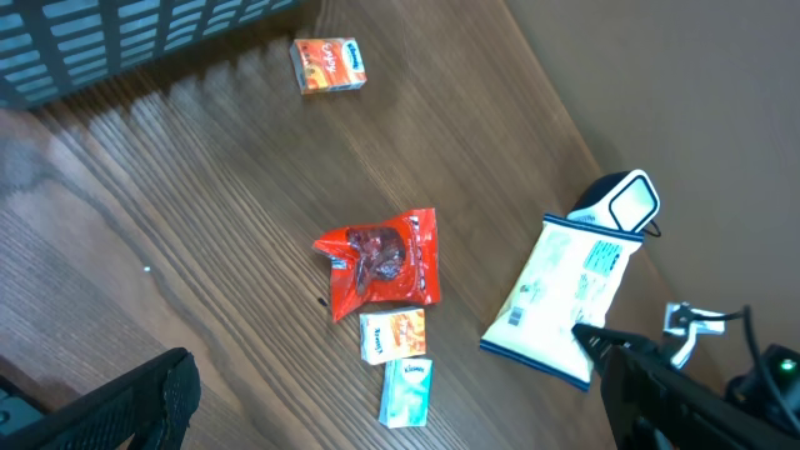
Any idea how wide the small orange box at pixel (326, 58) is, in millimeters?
Close to 74 millimeters.
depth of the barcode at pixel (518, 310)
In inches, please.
Depth: 21.6 inches.
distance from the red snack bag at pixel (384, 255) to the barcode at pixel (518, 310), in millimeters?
Best guess: 231 millimeters.
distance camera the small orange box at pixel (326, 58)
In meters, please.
Looks like 0.436 meters.
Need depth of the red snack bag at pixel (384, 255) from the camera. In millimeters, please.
Roughly 426 millimeters from the viewpoint.
